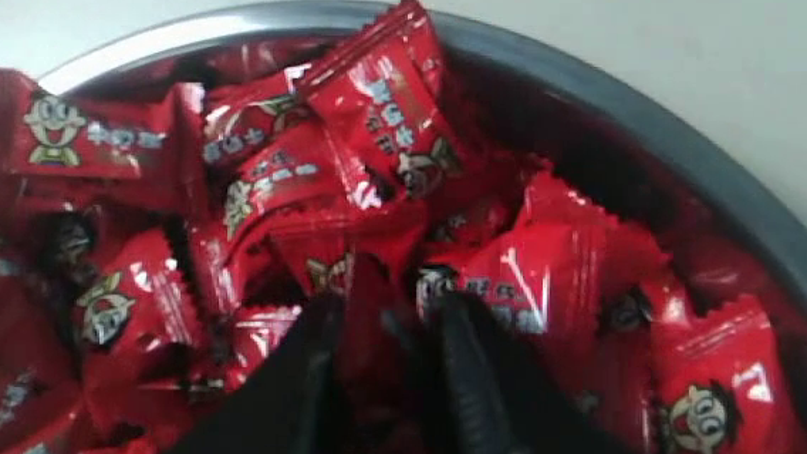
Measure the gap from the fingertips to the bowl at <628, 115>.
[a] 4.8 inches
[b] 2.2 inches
[b] 2.2 inches

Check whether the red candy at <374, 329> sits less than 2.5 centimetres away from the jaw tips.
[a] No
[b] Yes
[b] Yes

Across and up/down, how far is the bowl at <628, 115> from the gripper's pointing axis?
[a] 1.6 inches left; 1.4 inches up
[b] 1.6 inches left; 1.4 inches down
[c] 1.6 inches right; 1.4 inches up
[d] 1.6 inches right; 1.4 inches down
[c] 1.6 inches right; 1.4 inches up

